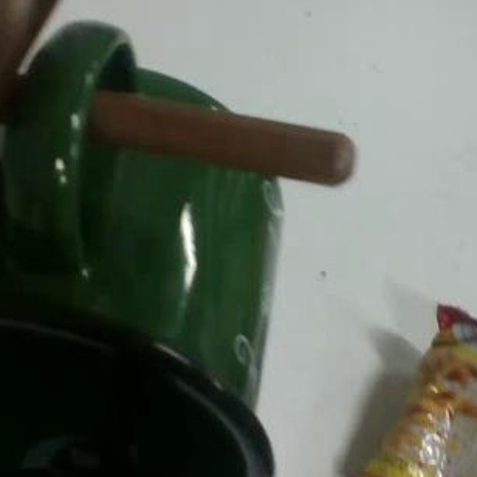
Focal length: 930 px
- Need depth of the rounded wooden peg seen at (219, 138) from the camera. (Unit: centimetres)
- Maybe 15.8 centimetres.
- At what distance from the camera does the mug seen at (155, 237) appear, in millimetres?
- Somewhere near 182 millimetres.
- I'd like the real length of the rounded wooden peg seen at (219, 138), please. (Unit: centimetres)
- 4.6 centimetres end to end.
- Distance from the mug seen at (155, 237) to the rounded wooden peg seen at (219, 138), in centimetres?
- About 3.2 centimetres, straight-line.
